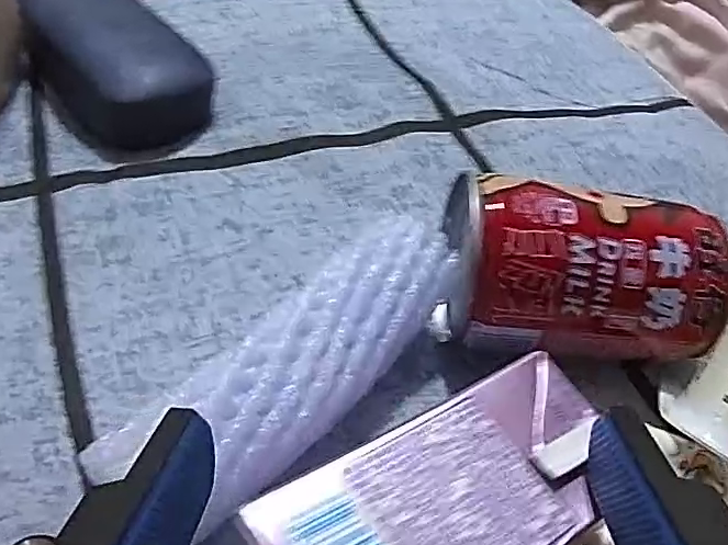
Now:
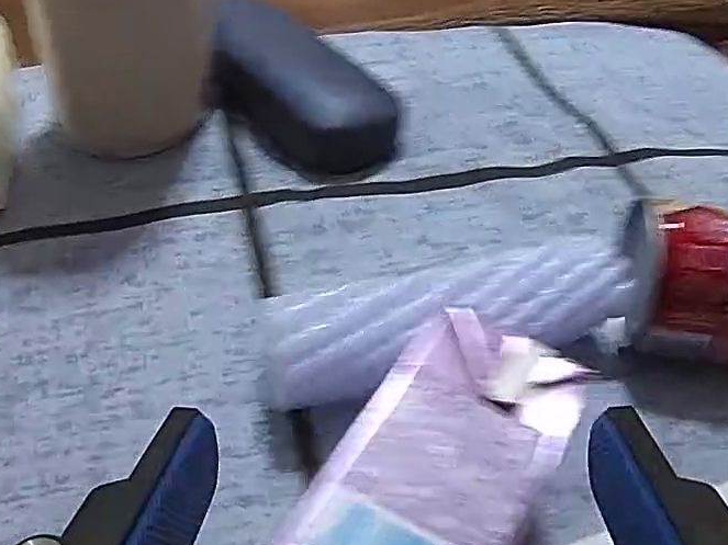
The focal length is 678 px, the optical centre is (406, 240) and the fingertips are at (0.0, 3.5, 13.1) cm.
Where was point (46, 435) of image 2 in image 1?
out of view
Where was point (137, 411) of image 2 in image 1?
out of view
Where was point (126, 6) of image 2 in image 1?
out of view
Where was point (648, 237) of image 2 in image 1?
[471, 219]
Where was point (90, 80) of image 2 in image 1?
out of view
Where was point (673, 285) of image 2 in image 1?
[496, 275]
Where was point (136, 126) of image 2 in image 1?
out of view
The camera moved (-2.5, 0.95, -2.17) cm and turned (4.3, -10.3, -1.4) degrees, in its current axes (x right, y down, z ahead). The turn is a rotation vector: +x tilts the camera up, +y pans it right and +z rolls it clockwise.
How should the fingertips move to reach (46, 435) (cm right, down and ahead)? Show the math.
In image 1: out of view, so can't triangulate
Depth by eye ≈ 16.5 cm
Right of the camera ≈ -10.1 cm
Down from the camera ≈ 5.5 cm
Offset = (right, down, depth) - fingertips = (-10.1, 5.5, 16.5) - (0.0, 3.5, 13.1) = (-10.1, 2.0, 3.4) cm
Between the fingers? no
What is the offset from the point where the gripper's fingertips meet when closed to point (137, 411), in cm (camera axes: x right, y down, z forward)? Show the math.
In image 1: out of view, so can't triangulate
Depth by eye ≈ 17.5 cm
Right of the camera ≈ -7.5 cm
Down from the camera ≈ 4.8 cm
Offset = (right, down, depth) - fingertips = (-7.5, 4.8, 17.5) - (0.0, 3.5, 13.1) = (-7.5, 1.3, 4.4) cm
Between the fingers? no
